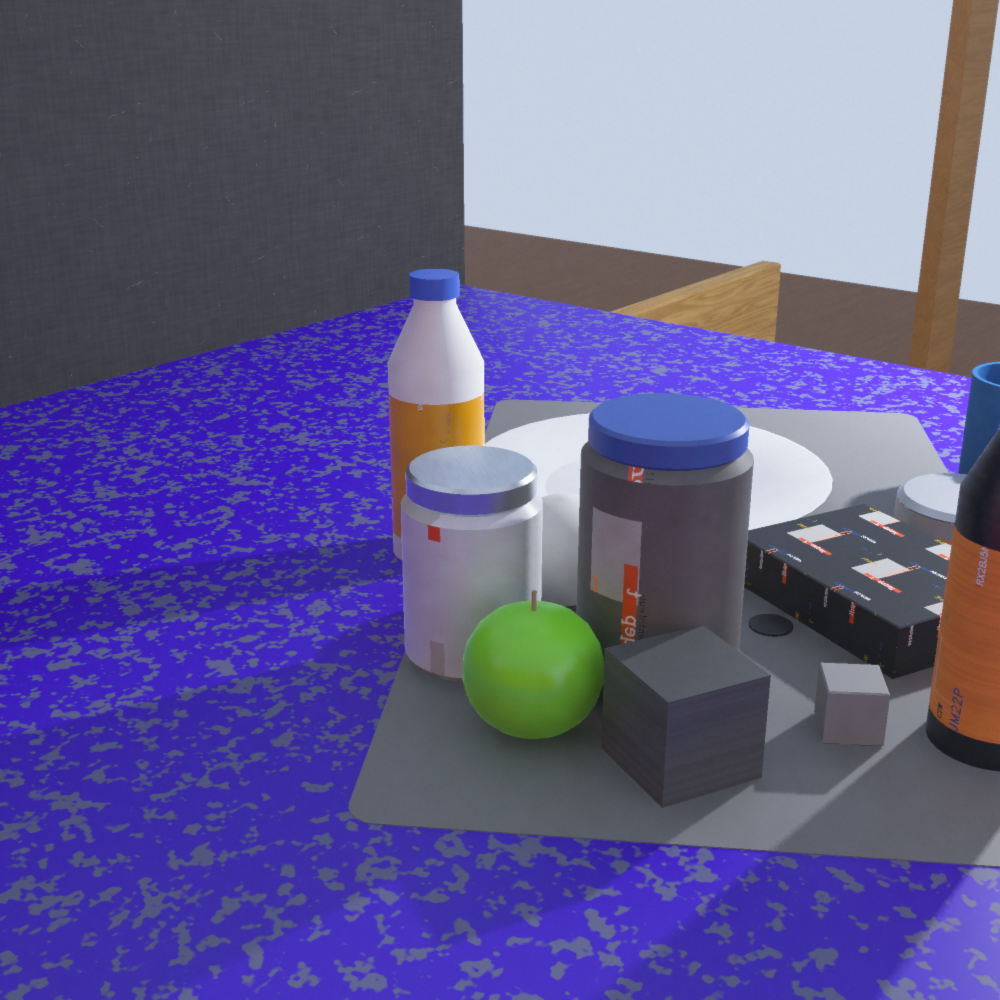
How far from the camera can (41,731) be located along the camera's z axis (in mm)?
655

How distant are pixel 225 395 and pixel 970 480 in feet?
2.41

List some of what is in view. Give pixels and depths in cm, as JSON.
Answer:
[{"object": "jar", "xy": [663, 518], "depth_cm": 62.1}, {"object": "block", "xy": [684, 714], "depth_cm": 58.1}]

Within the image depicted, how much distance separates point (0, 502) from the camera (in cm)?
93.5

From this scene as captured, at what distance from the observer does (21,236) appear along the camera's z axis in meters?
1.11

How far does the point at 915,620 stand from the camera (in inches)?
27.48

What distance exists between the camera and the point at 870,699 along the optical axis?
633 mm

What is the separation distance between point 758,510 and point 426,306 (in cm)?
27.6

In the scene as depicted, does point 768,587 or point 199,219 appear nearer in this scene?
point 768,587

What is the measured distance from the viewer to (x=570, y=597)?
0.76m

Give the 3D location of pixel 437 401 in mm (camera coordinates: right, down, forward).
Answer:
(-38, -59, 792)

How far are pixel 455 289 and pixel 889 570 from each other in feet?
0.99

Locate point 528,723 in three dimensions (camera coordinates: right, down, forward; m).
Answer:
(0.013, 0.105, 0.622)

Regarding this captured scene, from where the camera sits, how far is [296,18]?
4.233 feet

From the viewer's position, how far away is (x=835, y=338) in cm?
467.6

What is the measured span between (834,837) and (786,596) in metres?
0.22

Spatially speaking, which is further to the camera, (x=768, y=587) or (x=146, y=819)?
(x=768, y=587)

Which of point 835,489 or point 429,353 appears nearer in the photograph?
point 429,353
